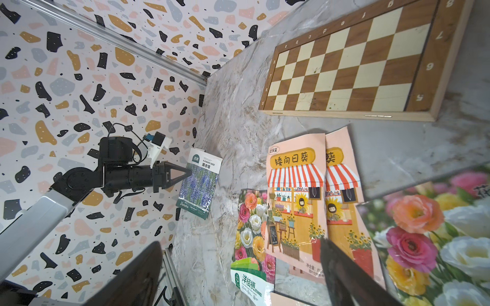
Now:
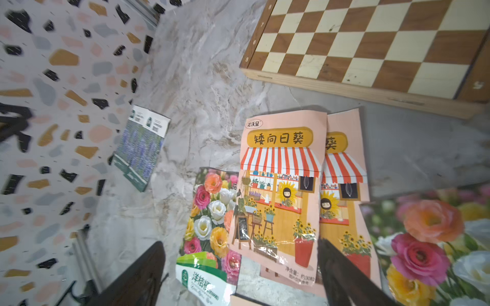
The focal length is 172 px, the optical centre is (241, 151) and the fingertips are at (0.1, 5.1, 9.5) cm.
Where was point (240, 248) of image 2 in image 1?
[273, 251]
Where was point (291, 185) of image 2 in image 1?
[304, 195]
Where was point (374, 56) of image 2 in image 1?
[345, 87]
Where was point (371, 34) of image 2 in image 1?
[342, 70]
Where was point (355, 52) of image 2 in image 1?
[332, 86]
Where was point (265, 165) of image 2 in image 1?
[284, 181]
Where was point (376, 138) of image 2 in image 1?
[365, 148]
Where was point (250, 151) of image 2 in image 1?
[273, 172]
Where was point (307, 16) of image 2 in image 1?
[299, 64]
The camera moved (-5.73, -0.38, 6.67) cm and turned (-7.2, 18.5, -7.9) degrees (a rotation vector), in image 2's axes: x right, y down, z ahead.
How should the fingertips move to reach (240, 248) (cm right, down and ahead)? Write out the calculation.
Same point in image 1: (273, 251)
Lens distortion: small
With the camera's turn undone = (273, 251) rotated by (7.2, -18.5, 7.9) degrees = (205, 224)
Disparity in x = 205 - 240 = -35 px
Pixels from centre = 205 - 241 = -36 px
Depth = (focal length × move right - pixels from centre × move ahead) / disparity = (172 × (-5.73) - (-36) × 6.67) / (-35) = (-985.56 - (-240.12)) / (-35) = -745.44 / (-35) = 21.3 cm
Right of the camera ≈ -0.1 cm
Down from the camera ≈ 11.2 cm
Offset = (right, down, depth) - fingertips = (-0.1, 11.2, 21.3) - (0.1, 5.1, 9.5) = (-0.2, 6.1, 11.8) cm
Between the fingers? no
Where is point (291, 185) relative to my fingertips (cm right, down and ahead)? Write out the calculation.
Same point in image 1: (304, 195)
Lens distortion: small
With the camera's turn undone = (304, 195) rotated by (7.2, -18.5, 7.9) degrees = (241, 175)
Disparity in x = 241 - 291 = -50 px
Pixels from centre = 241 - 241 = 0 px
Depth = (focal length × move right - pixels from centre × move ahead) / disparity = (172 × (-5.73) - 0 × 6.67) / (-50) = (-985.56 - 0) / (-50) = -985.56 / (-50) = 19.7 cm
Right of the camera ≈ 5.7 cm
Down from the camera ≈ 3.6 cm
Offset = (right, down, depth) - fingertips = (5.7, 3.6, 19.7) - (0.1, 5.1, 9.5) = (5.6, -1.5, 10.2) cm
Between the fingers? no
